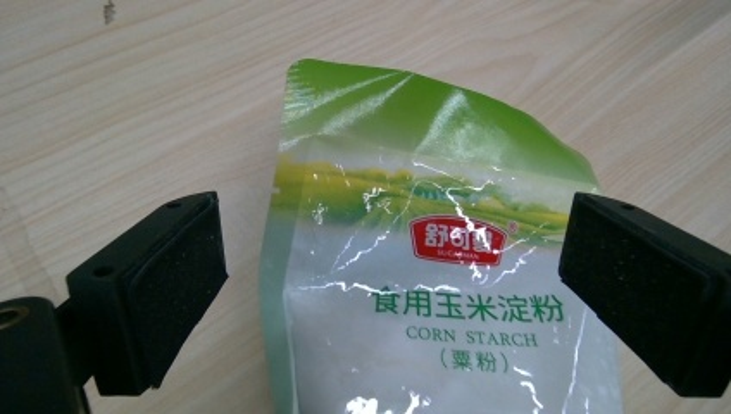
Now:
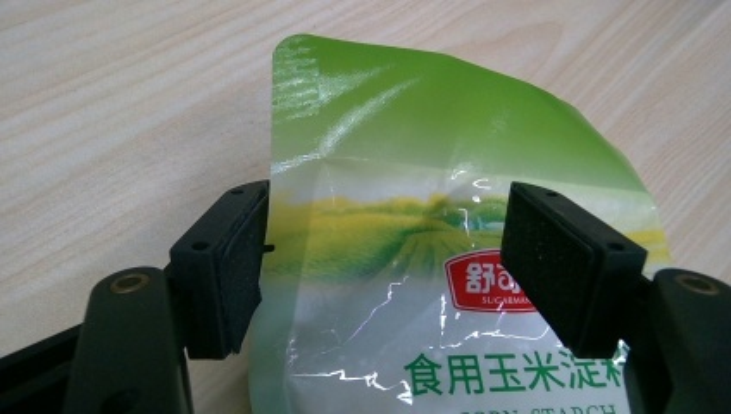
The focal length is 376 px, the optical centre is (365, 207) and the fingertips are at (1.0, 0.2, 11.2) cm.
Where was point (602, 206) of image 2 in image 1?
[549, 190]
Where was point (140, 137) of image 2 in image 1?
[206, 133]
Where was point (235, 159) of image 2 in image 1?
[266, 150]
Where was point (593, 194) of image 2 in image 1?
[542, 181]
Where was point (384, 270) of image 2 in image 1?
[360, 221]
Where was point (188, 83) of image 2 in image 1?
[242, 98]
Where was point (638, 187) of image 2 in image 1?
[589, 180]
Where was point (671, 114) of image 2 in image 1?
[637, 128]
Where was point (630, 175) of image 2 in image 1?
[583, 171]
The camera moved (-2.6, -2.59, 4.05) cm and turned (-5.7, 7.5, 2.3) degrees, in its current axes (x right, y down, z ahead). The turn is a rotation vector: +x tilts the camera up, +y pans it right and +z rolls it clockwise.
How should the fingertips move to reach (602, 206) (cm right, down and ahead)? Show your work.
Same point in image 1: (549, 190)
Lens distortion: small
With the camera's turn undone = (549, 190) rotated by (5.7, -7.5, -2.3) degrees = (491, 148)
Parallax in x = 491 - 602 = -111 px
Pixels from centre = 491 - 365 = 126 px
Depth = (focal length * move right - pixels from centre * move ahead) / parallax = (376 * (-2.6) - 126 * 4.05) / (-111) = (-977.6 - 510.3) / (-111) = -1487.9 / (-111) = 13.4 cm
Right of the camera = (x - centre x) * depth / focal length = (602 - 365) * 13.4 / 376 = 8.4 cm
Down from the camera = (y - centre y) * depth / focal length = (206 - 207) * 13.4 / 376 = 0.0 cm
Offset = (right, down, depth) - fingertips = (8.4, 0.0, 13.4) - (1.0, 0.2, 11.2) = (7.4, -0.2, 2.2) cm
If I closed now, would that point be between the fingertips? no
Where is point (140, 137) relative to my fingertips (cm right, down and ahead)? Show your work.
Same point in image 1: (206, 133)
Lens distortion: small
With the camera's turn undone = (206, 133) rotated by (5.7, -7.5, -2.3) degrees = (135, 95)
Parallax in y = 95 - 137 = -42 px
Pixels from centre = 95 - 207 = -112 px
Depth = (focal length * move down - pixels from centre * move ahead) / parallax = (376 * (-2.59) - (-112) * 4.05) / (-42) = (-973.84 - (-453.6)) / (-42) = -520.24 / (-42) = 12.4 cm
Right of the camera = (x - centre x) * depth / focal length = (140 - 365) * 12.4 / 376 = -7.4 cm
Down from the camera = (y - centre y) * depth / focal length = (137 - 207) * 12.4 / 376 = -2.3 cm
Offset = (right, down, depth) - fingertips = (-7.4, -2.3, 12.4) - (1.0, 0.2, 11.2) = (-8.4, -2.5, 1.2) cm
If I closed now, would that point be between the fingertips? no
